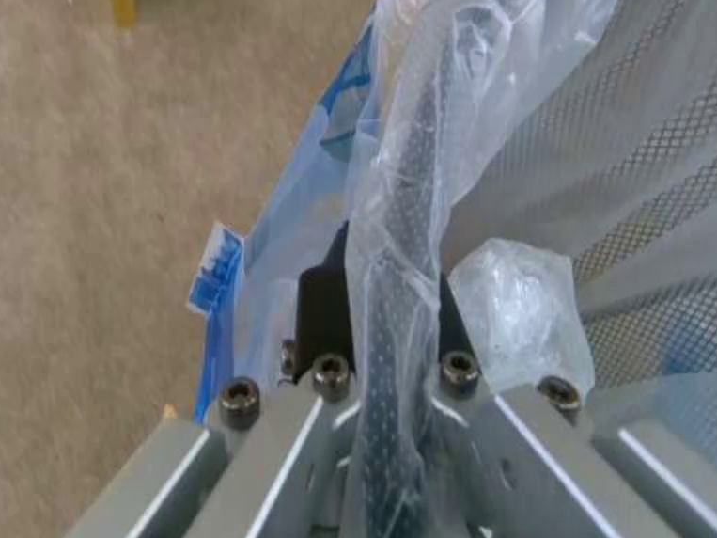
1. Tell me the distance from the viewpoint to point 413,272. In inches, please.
4.2 inches
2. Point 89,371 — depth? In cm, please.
44.2 centimetres
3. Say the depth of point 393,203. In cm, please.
11.1 centimetres
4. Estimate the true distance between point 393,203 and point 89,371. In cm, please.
44.2 centimetres
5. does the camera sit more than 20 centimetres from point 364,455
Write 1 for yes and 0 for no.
0
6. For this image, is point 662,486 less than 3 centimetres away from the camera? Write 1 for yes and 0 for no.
0
